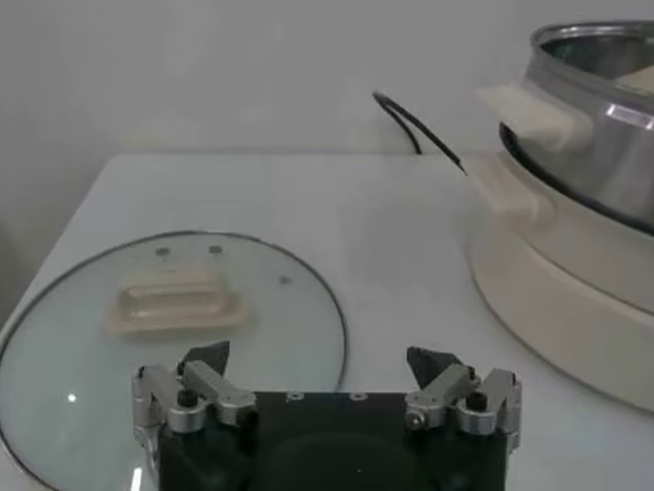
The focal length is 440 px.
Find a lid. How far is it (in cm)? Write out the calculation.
Pixel: (70, 360)
Edge pixels: (2, 439), (312, 269)
Size in the image = √((312 − 2)² + (439 − 269)²) = 354 px
Physical size ≈ 28.2 cm
Depth = focal length × physical size ÷ size in the image = 440 × 28.2 ÷ 354 = 35.1 cm
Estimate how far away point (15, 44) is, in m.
0.542
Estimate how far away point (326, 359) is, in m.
0.358
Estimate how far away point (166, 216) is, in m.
0.512
